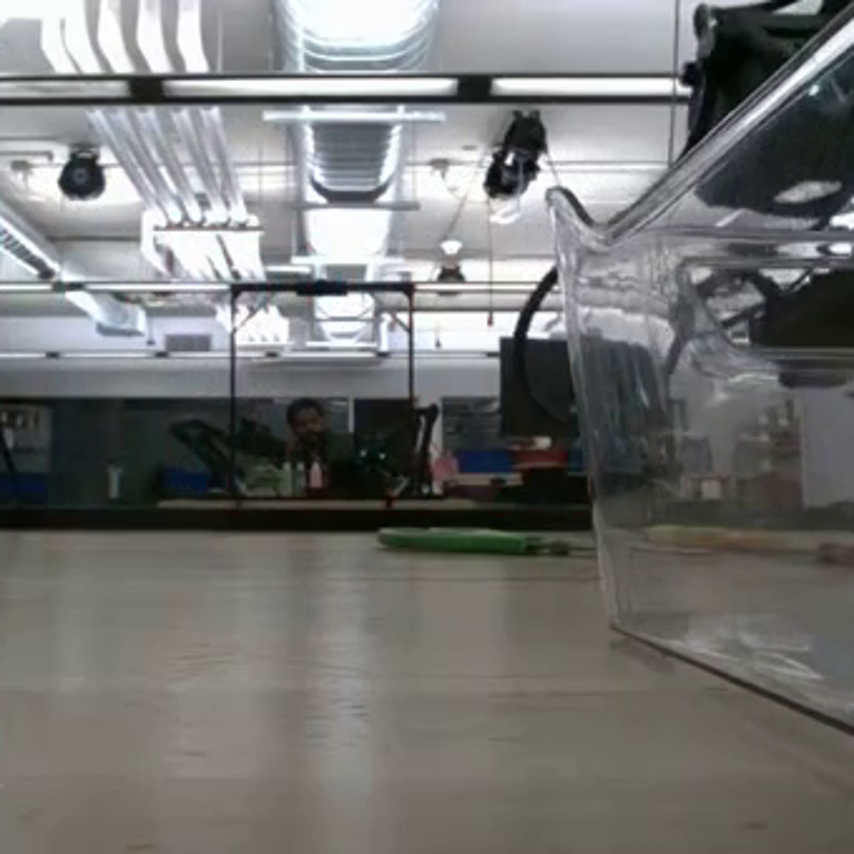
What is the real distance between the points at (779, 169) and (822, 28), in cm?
6.5
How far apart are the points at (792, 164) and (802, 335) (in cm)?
7.3
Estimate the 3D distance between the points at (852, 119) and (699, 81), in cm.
6.3
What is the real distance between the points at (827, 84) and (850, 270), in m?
0.089
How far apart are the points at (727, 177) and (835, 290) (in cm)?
7.7
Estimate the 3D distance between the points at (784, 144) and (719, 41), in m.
0.055
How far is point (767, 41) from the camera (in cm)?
32.3
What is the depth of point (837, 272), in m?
0.366
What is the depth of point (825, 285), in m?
0.360
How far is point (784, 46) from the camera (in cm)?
31.9
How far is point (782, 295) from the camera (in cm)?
36.7
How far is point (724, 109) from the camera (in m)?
0.334
